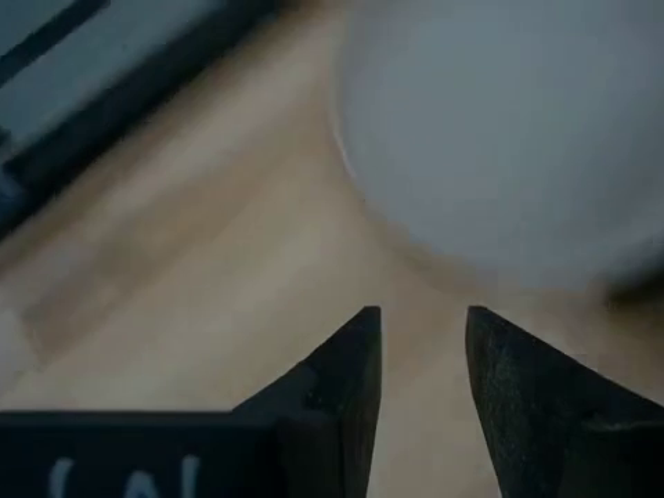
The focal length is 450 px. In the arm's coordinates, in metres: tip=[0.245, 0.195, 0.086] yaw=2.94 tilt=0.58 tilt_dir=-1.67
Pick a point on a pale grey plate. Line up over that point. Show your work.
Pale grey plate: at (540, 139)
Going straight down, the gripper lands at: (428, 341)
Offset right in the picture ≈ 0.050 m
Offset up in the picture ≈ 0.088 m
Picture right, in the arm's axes = (cos(yaw), sin(yaw)) = (cos(2.94), sin(2.94)) = (-0.980, 0.200)
Picture up, in the arm's axes = (-sin(yaw), cos(yaw)) = (-0.200, -0.980)
Move = offset right × picture right + offset up × picture up = 0.050 × (-0.980, 0.200) + 0.088 × (-0.200, -0.980) = (-0.067, -0.076) m
Target = tip + move = (0.245, 0.195) + (-0.067, -0.076) = (0.178, 0.119) m
Length of the move = √((-0.067)² + (-0.076)²) = 0.101 m
Lined up before the move (within 0.02 m)? 0.101 ≥ 0.02, so no
